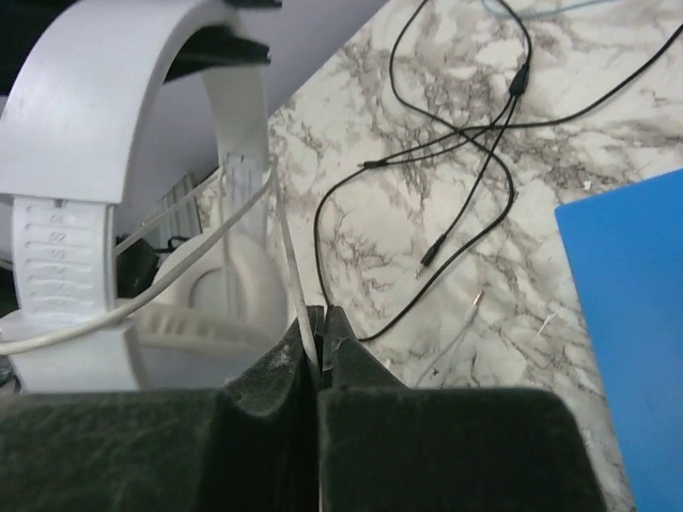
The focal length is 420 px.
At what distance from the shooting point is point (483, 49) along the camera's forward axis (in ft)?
1.544

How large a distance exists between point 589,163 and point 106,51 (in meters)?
0.357

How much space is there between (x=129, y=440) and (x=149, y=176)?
2.688 ft

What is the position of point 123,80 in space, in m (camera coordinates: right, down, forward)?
(-0.052, -0.041, 0.099)

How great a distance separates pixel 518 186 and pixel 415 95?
0.655ft

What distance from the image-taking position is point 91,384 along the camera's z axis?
0.120 m

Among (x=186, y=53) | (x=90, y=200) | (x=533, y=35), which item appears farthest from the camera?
(x=533, y=35)

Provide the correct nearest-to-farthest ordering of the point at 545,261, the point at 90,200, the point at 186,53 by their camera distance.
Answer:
1. the point at 90,200
2. the point at 186,53
3. the point at 545,261

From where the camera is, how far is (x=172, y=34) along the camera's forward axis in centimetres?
10.9

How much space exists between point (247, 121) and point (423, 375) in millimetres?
240

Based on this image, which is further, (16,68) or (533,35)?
(533,35)

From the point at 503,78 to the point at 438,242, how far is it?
194mm

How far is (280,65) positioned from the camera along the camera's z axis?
0.694 m

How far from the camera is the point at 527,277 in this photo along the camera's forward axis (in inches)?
13.07

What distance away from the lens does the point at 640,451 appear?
23.4 cm

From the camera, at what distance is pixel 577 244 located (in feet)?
1.035

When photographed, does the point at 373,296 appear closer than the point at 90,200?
No

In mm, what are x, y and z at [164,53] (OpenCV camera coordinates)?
(-45, -51, 105)

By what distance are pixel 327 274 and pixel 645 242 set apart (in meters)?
0.289

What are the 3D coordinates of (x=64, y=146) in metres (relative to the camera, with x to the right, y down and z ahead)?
(-0.063, -0.025, 0.095)

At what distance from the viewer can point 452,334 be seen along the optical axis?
1.145 ft

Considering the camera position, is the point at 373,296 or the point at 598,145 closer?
the point at 598,145

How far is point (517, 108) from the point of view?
0.408m
